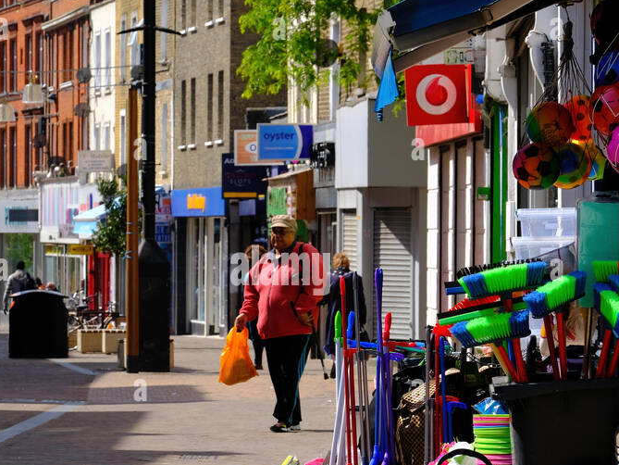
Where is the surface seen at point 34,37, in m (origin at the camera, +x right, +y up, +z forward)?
(-10.64, 7.54, 79.22)

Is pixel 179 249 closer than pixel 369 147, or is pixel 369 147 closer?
pixel 369 147

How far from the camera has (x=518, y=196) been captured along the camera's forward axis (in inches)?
792

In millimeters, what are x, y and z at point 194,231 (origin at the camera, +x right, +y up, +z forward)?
(-3326, 40, 59132)

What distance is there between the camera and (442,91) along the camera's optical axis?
2334 centimetres

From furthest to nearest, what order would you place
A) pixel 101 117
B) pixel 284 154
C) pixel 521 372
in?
pixel 101 117, pixel 284 154, pixel 521 372

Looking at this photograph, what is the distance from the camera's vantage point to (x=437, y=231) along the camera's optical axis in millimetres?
29241

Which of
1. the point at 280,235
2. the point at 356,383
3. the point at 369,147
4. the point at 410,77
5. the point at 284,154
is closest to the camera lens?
the point at 356,383

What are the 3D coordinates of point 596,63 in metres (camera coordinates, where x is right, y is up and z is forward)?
(1.58, 0.93, 11.32)

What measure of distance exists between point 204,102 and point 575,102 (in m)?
47.0

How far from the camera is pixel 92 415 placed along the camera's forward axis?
21550mm

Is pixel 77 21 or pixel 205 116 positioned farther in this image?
pixel 77 21

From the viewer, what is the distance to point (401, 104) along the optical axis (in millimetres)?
33290

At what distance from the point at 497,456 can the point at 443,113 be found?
48.4ft

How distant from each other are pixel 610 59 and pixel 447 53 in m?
13.1

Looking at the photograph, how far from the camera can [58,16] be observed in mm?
75190

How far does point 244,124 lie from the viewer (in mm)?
55203

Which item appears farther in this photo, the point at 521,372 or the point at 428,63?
the point at 428,63

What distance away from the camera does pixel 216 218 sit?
5678 cm

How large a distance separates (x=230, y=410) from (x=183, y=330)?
36.7m

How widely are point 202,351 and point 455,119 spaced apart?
19.2m

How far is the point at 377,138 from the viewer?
37432 millimetres

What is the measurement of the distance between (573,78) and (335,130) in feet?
98.4
